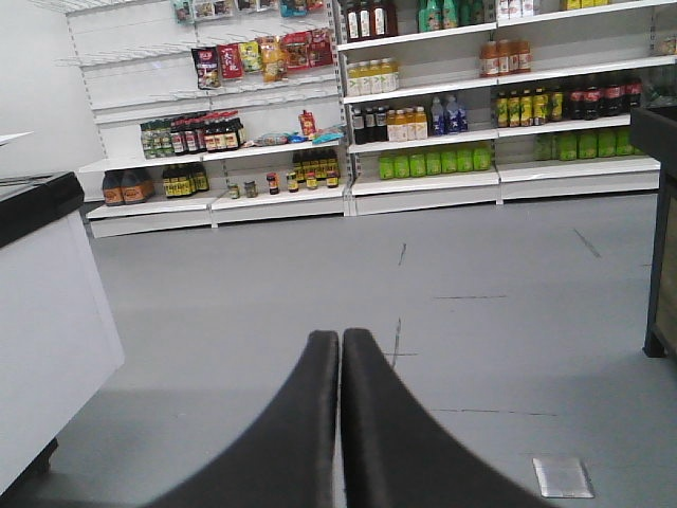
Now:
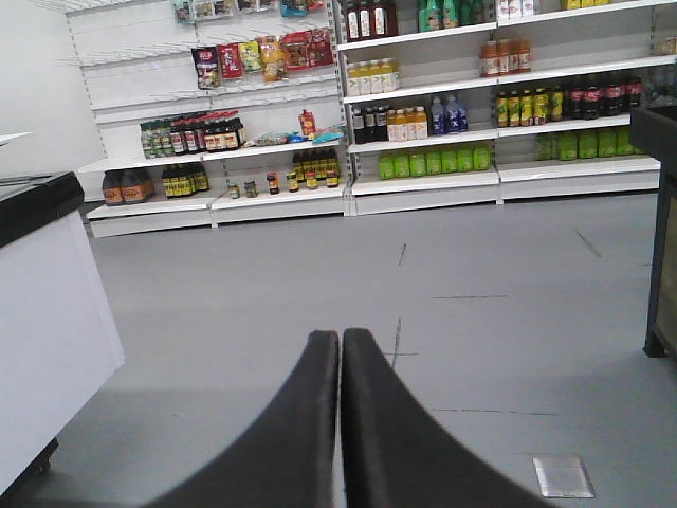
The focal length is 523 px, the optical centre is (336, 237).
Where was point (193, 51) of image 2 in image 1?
[192, 51]
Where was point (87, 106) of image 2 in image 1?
[87, 106]
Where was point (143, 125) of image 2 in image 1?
[143, 125]
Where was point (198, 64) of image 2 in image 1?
[198, 64]
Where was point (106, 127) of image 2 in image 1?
[106, 127]
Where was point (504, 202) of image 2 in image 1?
[504, 202]
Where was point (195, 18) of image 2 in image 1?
[195, 18]
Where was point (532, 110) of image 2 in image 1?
[532, 110]
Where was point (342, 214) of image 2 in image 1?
[342, 214]
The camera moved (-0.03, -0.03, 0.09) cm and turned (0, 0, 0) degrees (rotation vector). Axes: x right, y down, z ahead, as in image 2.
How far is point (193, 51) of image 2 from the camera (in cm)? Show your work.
Match in image 1: (192, 51)
Lens distortion: small
Corrected for the turn = (192, 51) rotated by (0, 0, 0) degrees = (192, 51)
Parallax in x = 192 − 193 = -1 px, too small to triangulate
Depth by eye ≈ 344.4 cm
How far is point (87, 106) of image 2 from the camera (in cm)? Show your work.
Match in image 1: (87, 106)
Lens distortion: small
Corrected for the turn = (87, 106) rotated by (0, 0, 0) degrees = (87, 106)
Parallax in x = 87 − 87 = 0 px, too small to triangulate
Depth by eye ≈ 376.5 cm
